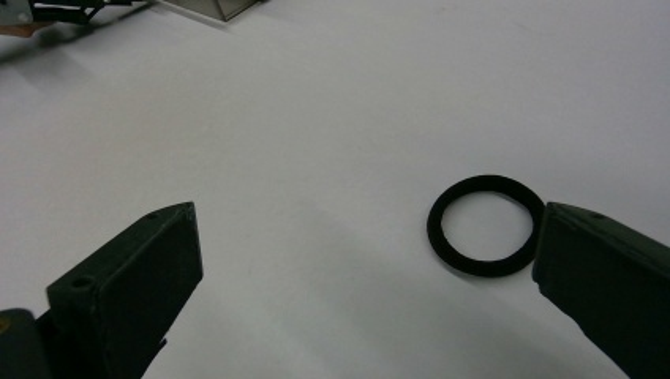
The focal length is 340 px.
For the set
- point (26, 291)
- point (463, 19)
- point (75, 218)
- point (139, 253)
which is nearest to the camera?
point (139, 253)

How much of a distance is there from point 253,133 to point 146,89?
11.6cm

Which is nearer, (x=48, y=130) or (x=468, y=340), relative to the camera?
(x=468, y=340)

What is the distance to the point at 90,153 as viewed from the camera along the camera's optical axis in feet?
0.724

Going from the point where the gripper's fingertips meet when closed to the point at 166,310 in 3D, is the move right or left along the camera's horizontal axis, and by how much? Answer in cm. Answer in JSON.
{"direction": "left", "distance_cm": 4.5}

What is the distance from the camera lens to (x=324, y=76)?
0.226 metres

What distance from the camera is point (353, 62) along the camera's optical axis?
0.755 ft

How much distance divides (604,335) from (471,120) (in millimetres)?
129

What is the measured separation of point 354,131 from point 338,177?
3.3 cm

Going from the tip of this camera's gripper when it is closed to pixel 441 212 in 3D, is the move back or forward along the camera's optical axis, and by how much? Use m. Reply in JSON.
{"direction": "forward", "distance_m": 0.032}

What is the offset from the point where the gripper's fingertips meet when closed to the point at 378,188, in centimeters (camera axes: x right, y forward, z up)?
(1.2, 5.1, 0.7)

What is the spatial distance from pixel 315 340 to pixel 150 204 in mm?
118

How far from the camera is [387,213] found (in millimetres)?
154

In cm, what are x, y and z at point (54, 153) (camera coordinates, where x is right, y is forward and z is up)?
(-18.7, 22.8, 2.4)

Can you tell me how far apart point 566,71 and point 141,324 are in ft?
0.740

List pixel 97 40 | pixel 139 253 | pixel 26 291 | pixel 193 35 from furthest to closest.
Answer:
pixel 97 40
pixel 193 35
pixel 26 291
pixel 139 253

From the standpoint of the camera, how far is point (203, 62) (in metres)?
0.266

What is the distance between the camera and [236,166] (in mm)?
189

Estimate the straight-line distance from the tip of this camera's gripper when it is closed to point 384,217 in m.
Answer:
0.043

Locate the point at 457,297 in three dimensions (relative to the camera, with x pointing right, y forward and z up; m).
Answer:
(0.045, 0.126, -0.040)

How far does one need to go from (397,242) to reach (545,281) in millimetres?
65

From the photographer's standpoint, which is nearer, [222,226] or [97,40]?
[222,226]

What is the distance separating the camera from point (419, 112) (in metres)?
0.189

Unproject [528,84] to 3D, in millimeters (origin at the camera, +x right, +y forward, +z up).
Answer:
(107, 188, 58)

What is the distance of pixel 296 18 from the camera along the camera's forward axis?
0.927 feet

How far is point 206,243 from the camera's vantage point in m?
0.162

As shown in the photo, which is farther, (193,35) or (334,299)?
(193,35)
